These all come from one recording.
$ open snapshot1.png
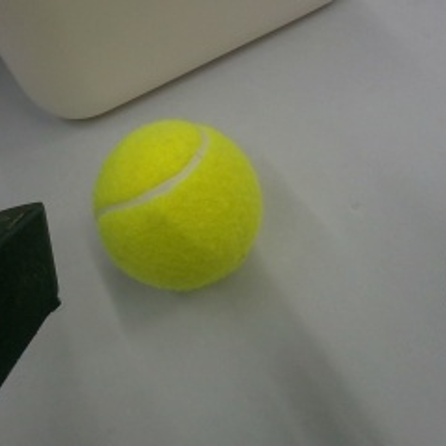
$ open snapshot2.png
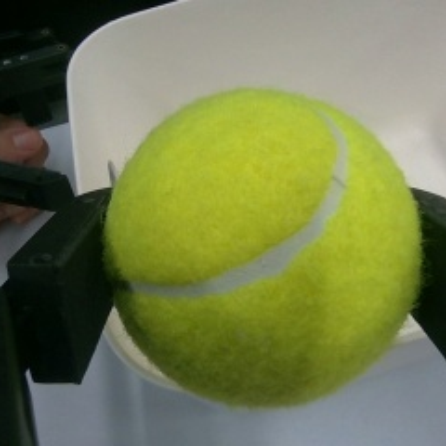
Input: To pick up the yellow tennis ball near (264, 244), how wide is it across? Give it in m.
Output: roughly 0.064 metres
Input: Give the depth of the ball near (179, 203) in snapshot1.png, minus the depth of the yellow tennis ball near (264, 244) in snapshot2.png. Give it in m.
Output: 0.065 metres
